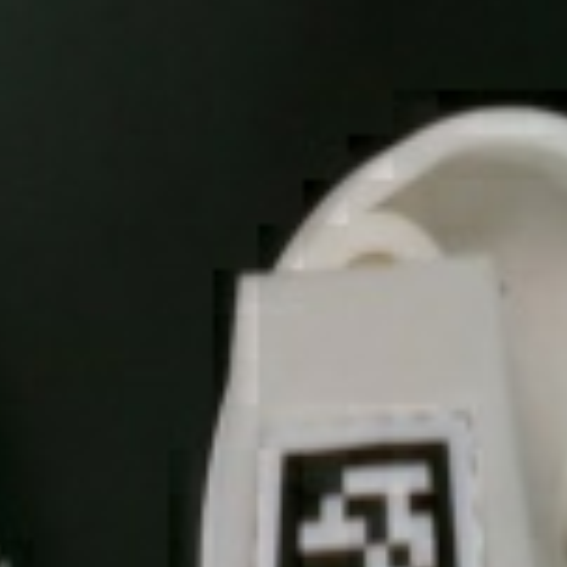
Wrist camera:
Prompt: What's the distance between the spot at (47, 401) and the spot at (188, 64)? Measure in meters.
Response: Roughly 0.045 meters.

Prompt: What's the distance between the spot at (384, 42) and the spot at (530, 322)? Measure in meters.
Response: Roughly 0.042 meters.

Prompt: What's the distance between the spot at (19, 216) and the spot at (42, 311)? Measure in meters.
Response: Roughly 0.011 meters.

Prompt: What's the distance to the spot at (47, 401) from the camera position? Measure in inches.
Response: Roughly 6.7 inches.

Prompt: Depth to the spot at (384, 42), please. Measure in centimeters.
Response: Roughly 17.6 centimeters.

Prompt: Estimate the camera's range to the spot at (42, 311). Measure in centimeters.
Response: Roughly 17.1 centimeters.

